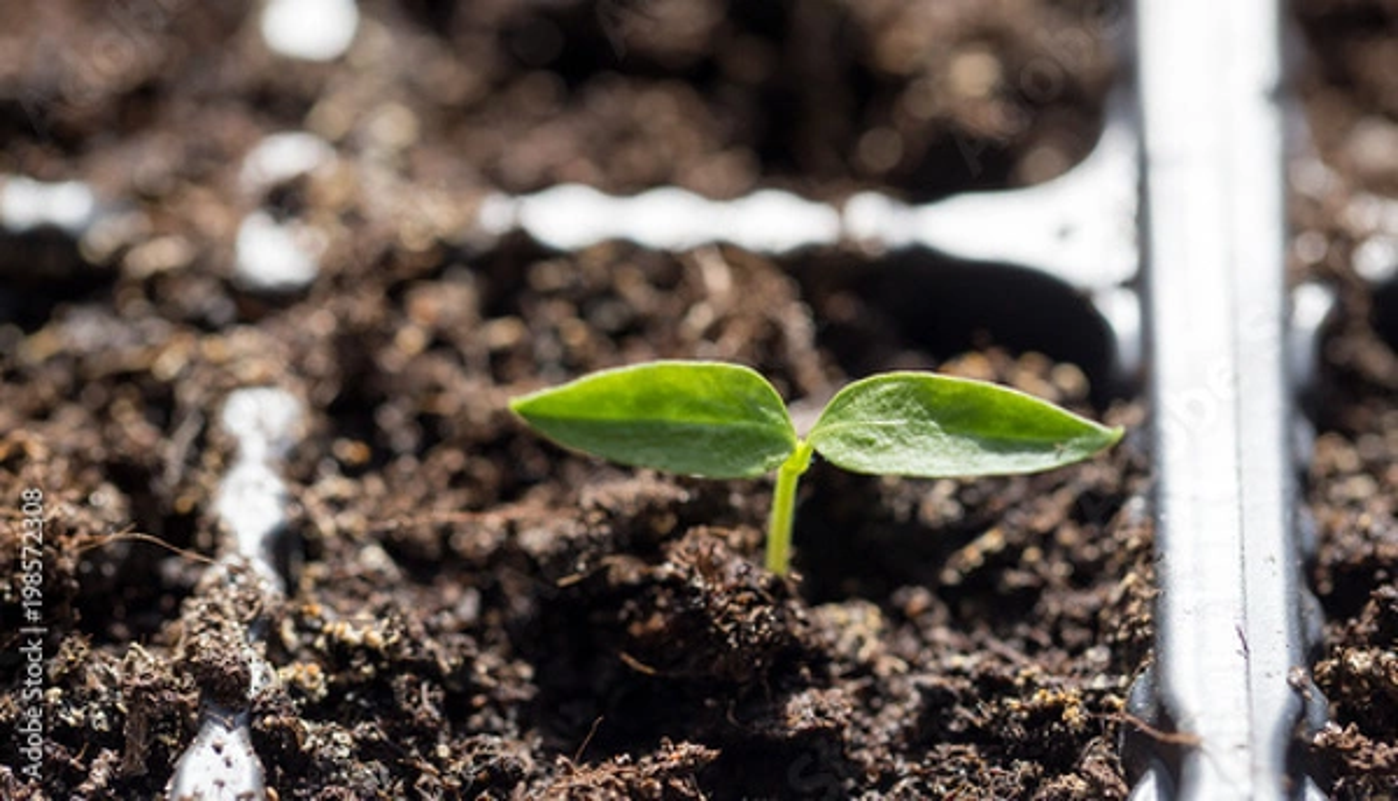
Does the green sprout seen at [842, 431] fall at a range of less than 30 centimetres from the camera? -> yes
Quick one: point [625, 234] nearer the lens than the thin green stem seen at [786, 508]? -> no
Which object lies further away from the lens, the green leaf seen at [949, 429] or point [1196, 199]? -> Point [1196, 199].
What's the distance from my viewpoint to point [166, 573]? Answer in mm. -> 154 millimetres, roughly.
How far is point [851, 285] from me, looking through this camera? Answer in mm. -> That's 175 millimetres.
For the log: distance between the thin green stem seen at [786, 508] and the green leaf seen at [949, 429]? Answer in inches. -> My estimate is 0.5 inches.
